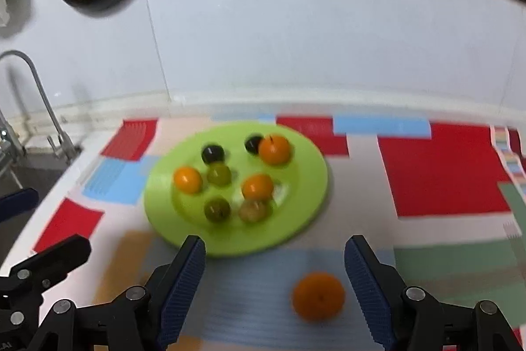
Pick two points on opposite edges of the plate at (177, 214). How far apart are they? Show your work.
Actual size ≈ 21.3 cm
Edge pixels: (148, 220), (323, 159)
Size in the image = √((323 - 148)² + (220 - 159)²) = 185 px
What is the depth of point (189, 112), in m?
0.428
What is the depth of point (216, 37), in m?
0.357
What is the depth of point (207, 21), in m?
0.342
